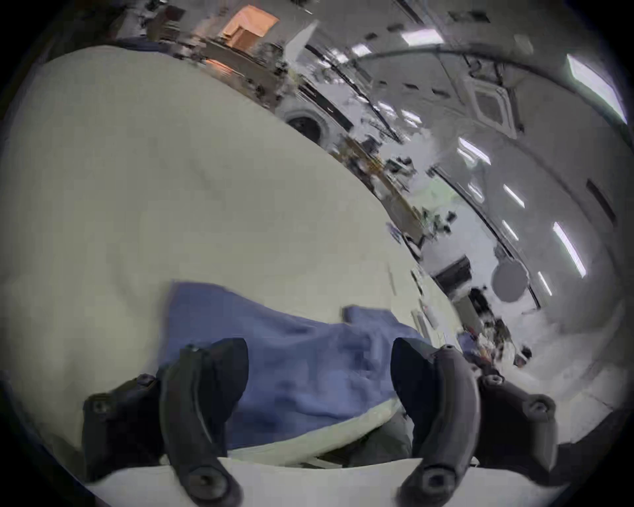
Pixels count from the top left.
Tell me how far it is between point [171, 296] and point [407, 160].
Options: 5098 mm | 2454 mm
5098 mm

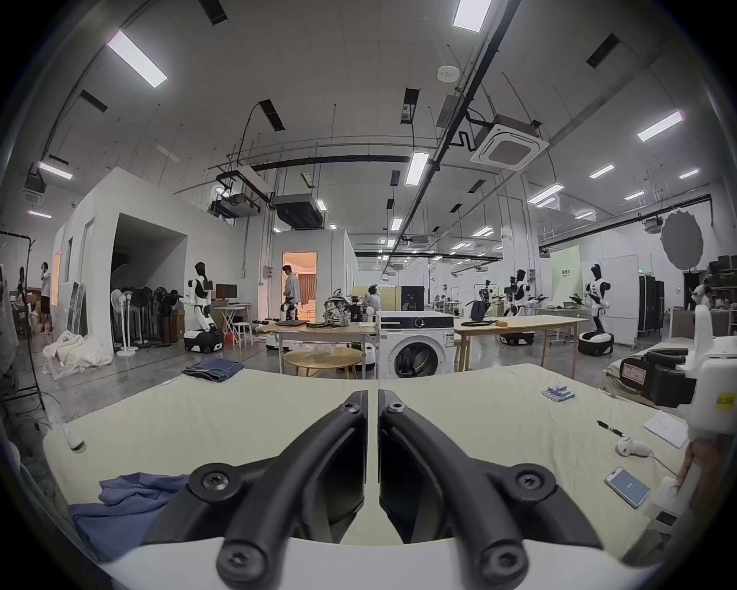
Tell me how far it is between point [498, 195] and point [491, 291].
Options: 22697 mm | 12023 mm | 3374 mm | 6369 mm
3374 mm

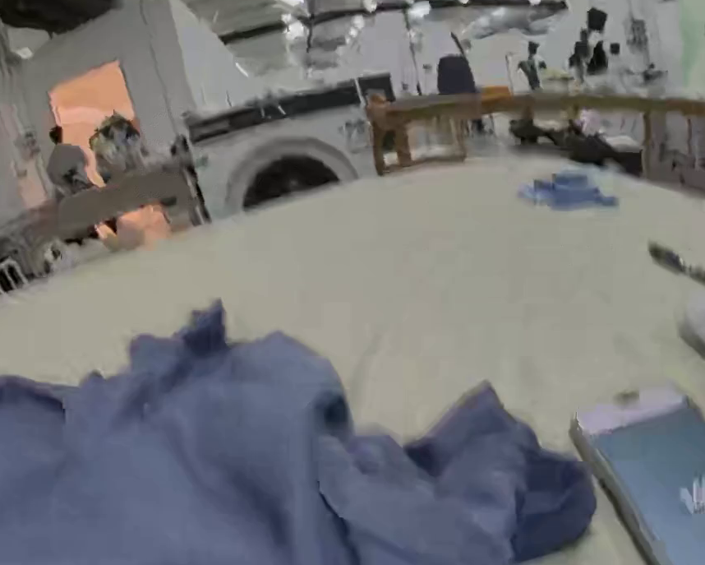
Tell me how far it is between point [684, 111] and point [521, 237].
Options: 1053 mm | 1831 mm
1831 mm

